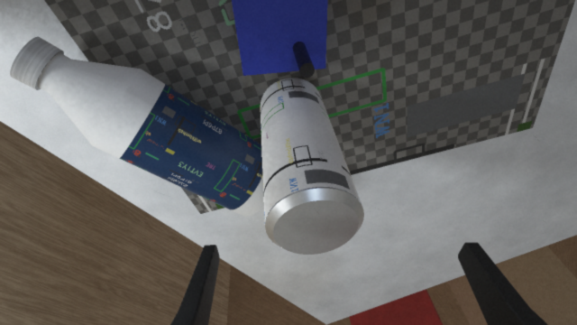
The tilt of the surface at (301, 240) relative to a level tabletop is 0 degrees.
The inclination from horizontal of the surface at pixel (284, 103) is 90 degrees.
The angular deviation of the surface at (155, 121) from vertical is 47 degrees.
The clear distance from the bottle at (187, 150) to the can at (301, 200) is 1 centimeter.
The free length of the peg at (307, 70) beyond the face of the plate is 4 centimeters.
